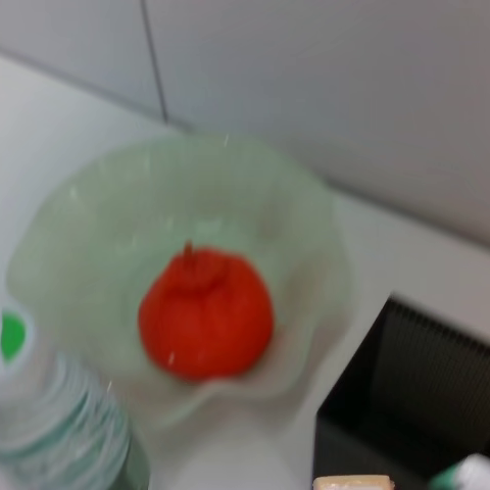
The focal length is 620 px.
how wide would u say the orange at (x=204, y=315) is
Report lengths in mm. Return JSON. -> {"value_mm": 81}
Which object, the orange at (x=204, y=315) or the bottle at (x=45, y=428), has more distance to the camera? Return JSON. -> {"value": "orange"}
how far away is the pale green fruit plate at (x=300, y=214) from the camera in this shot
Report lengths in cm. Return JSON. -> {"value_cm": 42}
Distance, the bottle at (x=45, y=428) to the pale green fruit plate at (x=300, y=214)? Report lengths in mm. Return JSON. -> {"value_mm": 233}
